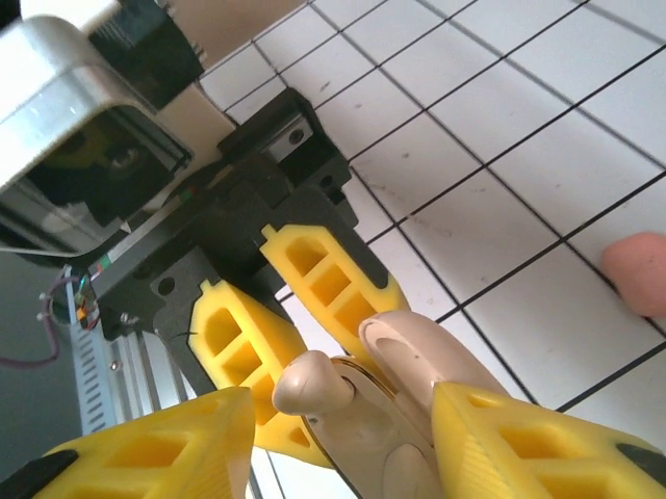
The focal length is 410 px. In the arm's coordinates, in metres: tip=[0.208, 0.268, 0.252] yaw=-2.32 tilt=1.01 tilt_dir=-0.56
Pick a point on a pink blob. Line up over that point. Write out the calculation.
Pink blob: at (640, 272)
Where the gripper would land: (348, 408)
Gap right in the image: about 0.157 m
Gap up in the image: about 0.110 m
Image right, in the arm's axes = (cos(yaw), sin(yaw)) = (cos(-2.32), sin(-2.32)) = (-0.681, -0.732)
Image up, in the arm's axes = (-sin(yaw), cos(yaw)) = (0.732, -0.681)
Move = gap right * image right + gap up * image up = 0.157 * (-0.681, -0.732) + 0.110 * (0.732, -0.681) = (-0.026, -0.190) m
Target = tip + move = (0.208, 0.268) + (-0.026, -0.190) = (0.182, 0.078) m
Length of the move = sqrt((-0.026)^2 + (-0.190)^2) = 0.192 m
Lined up to begin with (within 0.02 m)? 0.192 >= 0.02, so no
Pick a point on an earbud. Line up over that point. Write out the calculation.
Earbud: at (310, 383)
Where the gripper would land: (348, 408)
Gap right in the image: about -0.006 m
Gap up in the image: about 0.004 m
Image right, in the arm's axes = (cos(yaw), sin(yaw)) = (cos(-2.32), sin(-2.32)) = (-0.681, -0.732)
Image up, in the arm's axes = (-sin(yaw), cos(yaw)) = (0.732, -0.681)
Move = gap right * image right + gap up * image up = -0.006 * (-0.681, -0.732) + 0.004 * (0.732, -0.681) = (0.007, 0.002) m
Target = tip + move = (0.208, 0.268) + (0.007, 0.002) = (0.215, 0.270) m
Length of the move = sqrt(0.007^2 + 0.002^2) = 0.007 m
Lined up to begin with (within 0.02 m)? 0.007 < 0.02, so yes
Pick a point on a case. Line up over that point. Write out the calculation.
Case: at (391, 452)
Where the gripper would land: (348, 408)
Gap right in the image: about 0.007 m
Gap up in the image: about -0.009 m
Image right, in the arm's axes = (cos(yaw), sin(yaw)) = (cos(-2.32), sin(-2.32)) = (-0.681, -0.732)
Image up, in the arm's axes = (-sin(yaw), cos(yaw)) = (0.732, -0.681)
Move = gap right * image right + gap up * image up = 0.007 * (-0.681, -0.732) + (-0.009) * (0.732, -0.681) = (-0.011, 0.001) m
Target = tip + move = (0.208, 0.268) + (-0.011, 0.001) = (0.197, 0.269) m
Length of the move = sqrt((-0.011)^2 + 0.001^2) = 0.011 m
Lined up to begin with (within 0.02 m)? 0.011 < 0.02, so yes
